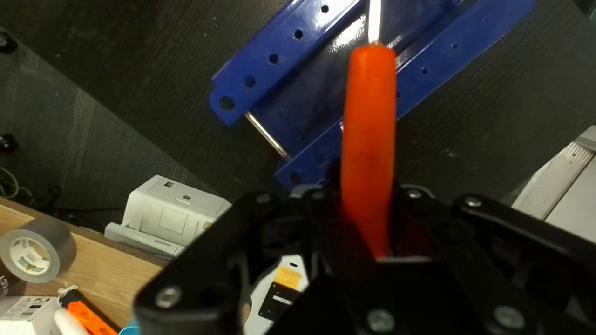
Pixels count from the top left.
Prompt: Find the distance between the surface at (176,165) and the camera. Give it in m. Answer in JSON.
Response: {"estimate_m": 1.320}

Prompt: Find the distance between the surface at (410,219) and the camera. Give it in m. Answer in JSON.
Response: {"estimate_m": 0.118}

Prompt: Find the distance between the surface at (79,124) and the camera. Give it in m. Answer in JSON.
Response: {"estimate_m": 1.286}

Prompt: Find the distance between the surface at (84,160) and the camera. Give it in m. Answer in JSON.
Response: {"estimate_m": 1.334}

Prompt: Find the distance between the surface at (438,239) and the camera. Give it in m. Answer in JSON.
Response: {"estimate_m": 0.098}

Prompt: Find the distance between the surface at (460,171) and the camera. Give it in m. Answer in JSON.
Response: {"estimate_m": 0.308}

